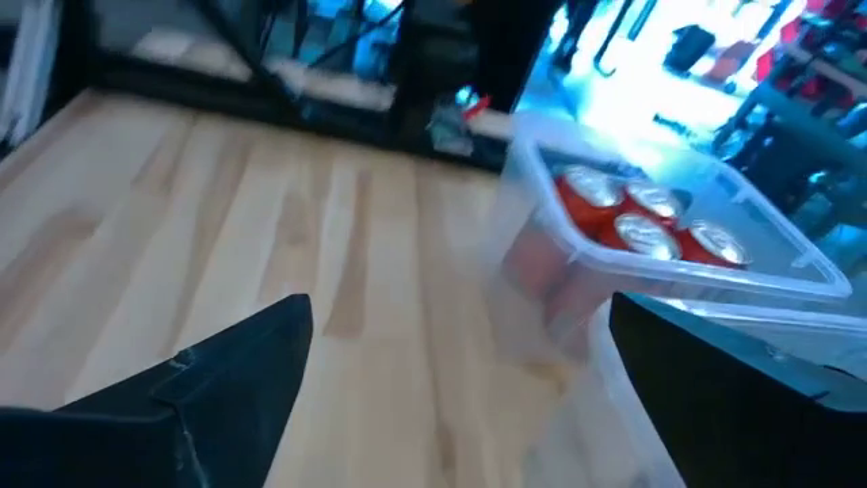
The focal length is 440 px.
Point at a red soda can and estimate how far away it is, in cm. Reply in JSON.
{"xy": [652, 201], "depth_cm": 38.9}
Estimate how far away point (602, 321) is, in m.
0.224
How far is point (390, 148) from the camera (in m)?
0.554
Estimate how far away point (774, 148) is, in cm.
294.5
